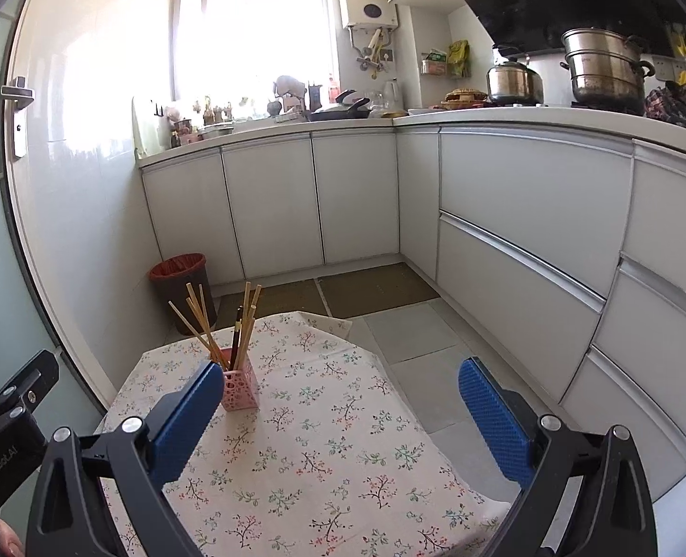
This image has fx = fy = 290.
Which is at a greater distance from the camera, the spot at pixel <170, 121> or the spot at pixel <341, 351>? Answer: I'd go with the spot at pixel <170, 121>.
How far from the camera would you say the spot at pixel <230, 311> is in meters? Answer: 1.28 m, roughly.
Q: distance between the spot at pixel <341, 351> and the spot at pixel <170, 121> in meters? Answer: My estimate is 1.70 m.
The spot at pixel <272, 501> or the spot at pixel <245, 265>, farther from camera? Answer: The spot at pixel <245, 265> sits farther back.
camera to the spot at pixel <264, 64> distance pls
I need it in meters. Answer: Close to 1.45 m.
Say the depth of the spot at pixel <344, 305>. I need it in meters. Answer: About 1.27 m.
